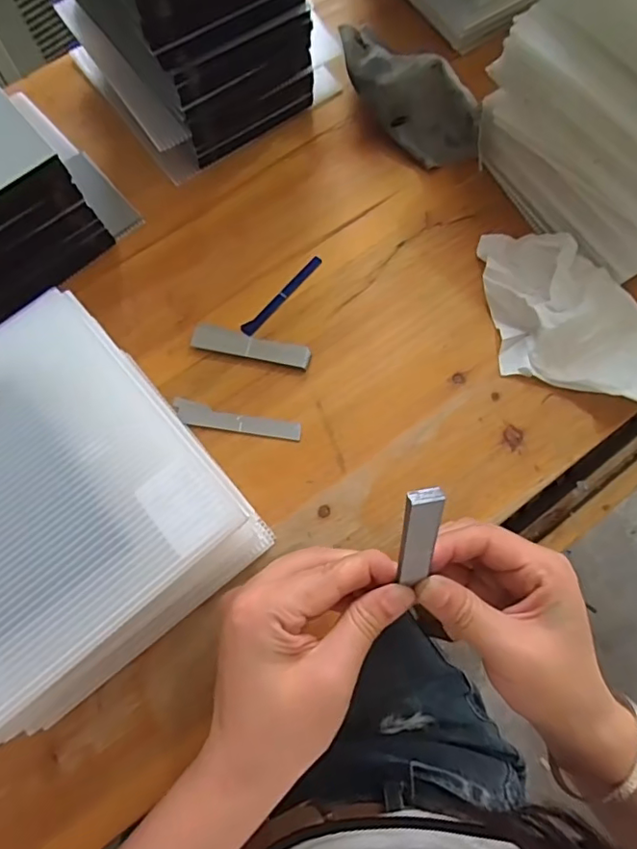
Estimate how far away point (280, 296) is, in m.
0.403
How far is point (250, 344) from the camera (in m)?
0.380
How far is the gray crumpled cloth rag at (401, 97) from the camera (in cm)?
41.3
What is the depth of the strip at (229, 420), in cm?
36.7
